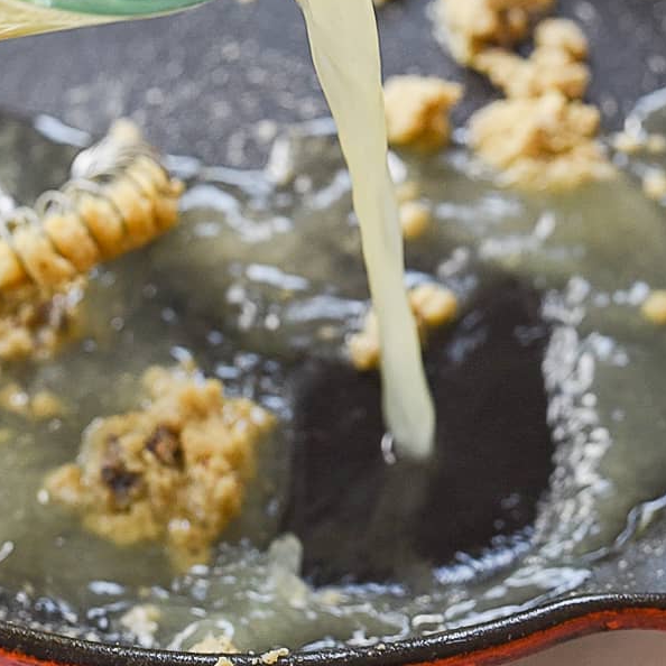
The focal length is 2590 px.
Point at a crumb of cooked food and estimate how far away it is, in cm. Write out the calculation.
Pixel: (165, 464)
Edges: (82, 518), (262, 408)
Size in pixels = sqrt((262 - 82)^2 + (518 - 408)^2) = 211 px
Physical size ≈ 4.2 cm
Distance from the camera = focal length * physical size / size in pixels = 2590 * 4.2 / 211 = 51.6 cm
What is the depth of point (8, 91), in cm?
60.3
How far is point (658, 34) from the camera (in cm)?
61.5
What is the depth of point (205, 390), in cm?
52.9
